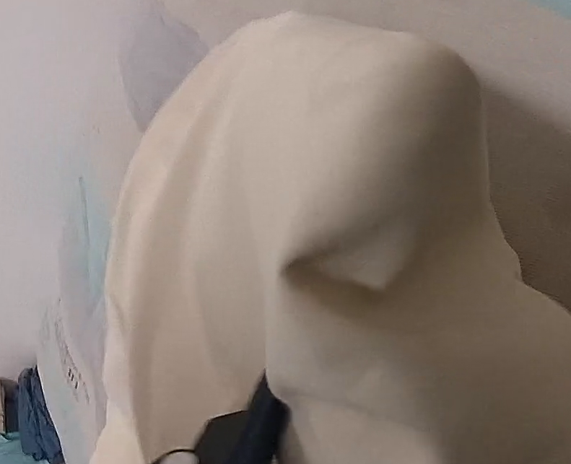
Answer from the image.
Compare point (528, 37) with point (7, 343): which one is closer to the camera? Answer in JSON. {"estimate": "point (528, 37)"}
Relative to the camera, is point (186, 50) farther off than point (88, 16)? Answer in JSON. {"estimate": false}
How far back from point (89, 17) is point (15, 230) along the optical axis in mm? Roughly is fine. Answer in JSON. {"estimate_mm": 207}
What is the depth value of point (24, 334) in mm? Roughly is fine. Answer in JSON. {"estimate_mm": 1088}
